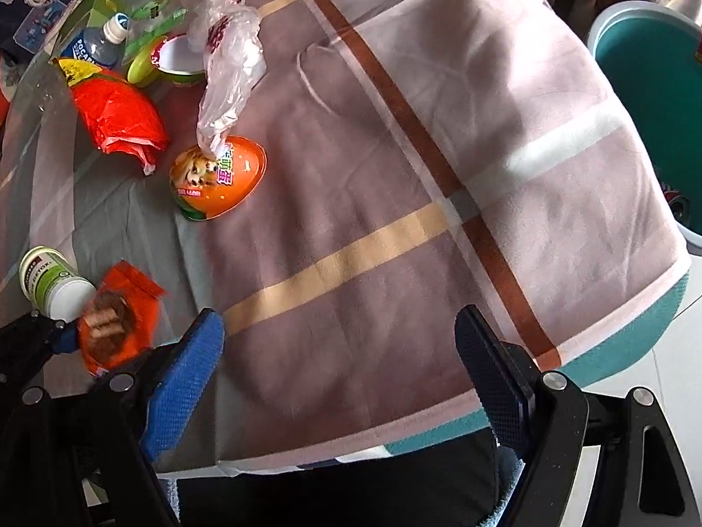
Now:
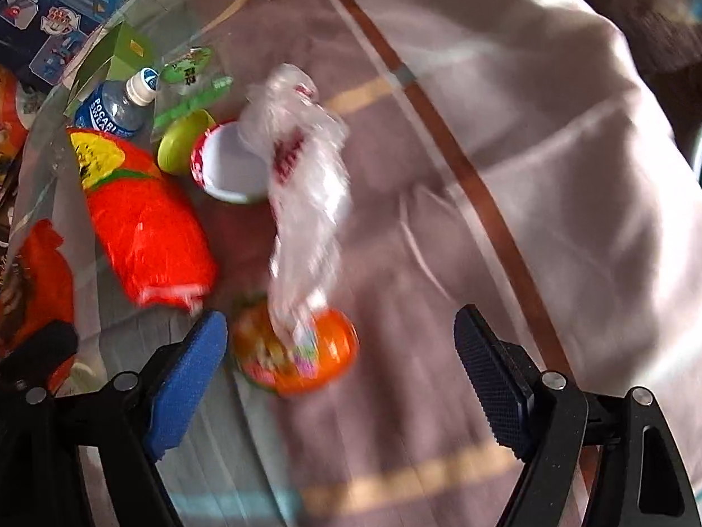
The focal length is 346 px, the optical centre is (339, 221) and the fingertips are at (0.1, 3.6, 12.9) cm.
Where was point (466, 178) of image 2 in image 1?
[344, 32]
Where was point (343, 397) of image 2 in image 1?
[255, 206]
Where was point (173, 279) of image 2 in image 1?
[131, 133]
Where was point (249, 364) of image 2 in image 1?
[181, 184]
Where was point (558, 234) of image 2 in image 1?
[418, 57]
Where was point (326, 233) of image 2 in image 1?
[241, 78]
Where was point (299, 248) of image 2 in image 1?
[221, 89]
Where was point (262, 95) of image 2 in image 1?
[204, 6]
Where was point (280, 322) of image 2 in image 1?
[202, 133]
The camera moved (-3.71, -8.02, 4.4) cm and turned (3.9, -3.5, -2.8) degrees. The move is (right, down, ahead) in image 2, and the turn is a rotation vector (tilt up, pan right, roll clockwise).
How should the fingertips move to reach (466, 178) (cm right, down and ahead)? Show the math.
Match in image 1: (344, 32)
Lens distortion: too large to triangulate
Estimated depth ≈ 14.9 cm
Right of the camera ≈ 5.8 cm
Down from the camera ≈ -1.9 cm
Offset = (right, down, depth) - fingertips = (5.8, -1.9, 14.9) - (0.1, 3.6, 12.9) = (5.7, -5.5, 2.0) cm
Between the fingers? no
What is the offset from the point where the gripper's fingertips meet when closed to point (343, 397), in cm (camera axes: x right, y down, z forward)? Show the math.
Match in image 1: (255, 206)
Lens distortion: too large to triangulate
Estimated depth ≈ 14.9 cm
Right of the camera ≈ 0.2 cm
Down from the camera ≈ 8.4 cm
Offset = (right, down, depth) - fingertips = (0.2, 8.4, 14.9) - (0.1, 3.6, 12.9) = (0.1, 4.8, 2.0) cm
Between the fingers? no
